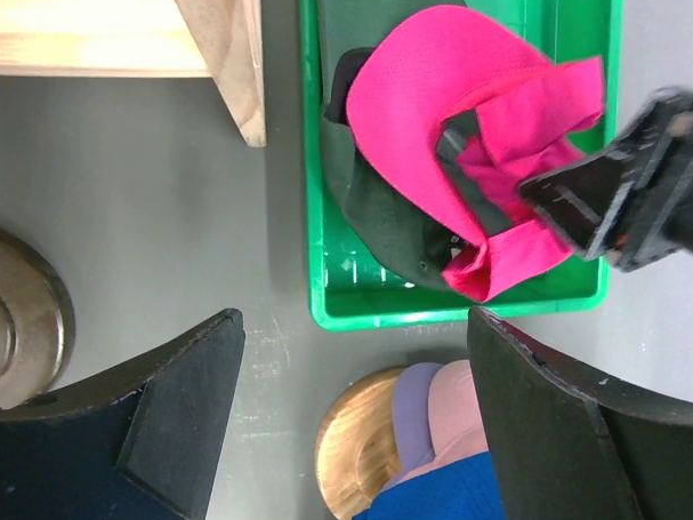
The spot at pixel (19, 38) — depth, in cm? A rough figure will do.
Approx. 13 cm
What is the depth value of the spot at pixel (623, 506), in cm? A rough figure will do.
Approx. 6 cm
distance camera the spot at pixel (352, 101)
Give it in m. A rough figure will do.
Approx. 0.30 m
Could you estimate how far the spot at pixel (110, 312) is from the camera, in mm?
Approx. 347 mm
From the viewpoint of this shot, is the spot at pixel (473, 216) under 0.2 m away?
No
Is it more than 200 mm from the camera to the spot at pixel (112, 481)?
No
